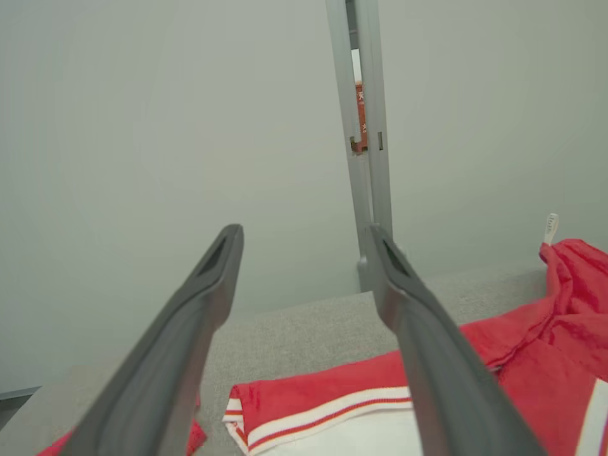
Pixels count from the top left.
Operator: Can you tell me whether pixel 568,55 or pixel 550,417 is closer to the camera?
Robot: Pixel 550,417.
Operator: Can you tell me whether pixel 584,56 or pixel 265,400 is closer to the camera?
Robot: Pixel 265,400.
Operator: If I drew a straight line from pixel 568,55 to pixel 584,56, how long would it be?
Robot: Approximately 35 mm.
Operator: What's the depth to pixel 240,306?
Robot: Approximately 692 mm.
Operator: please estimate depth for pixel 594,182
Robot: Approximately 655 mm.
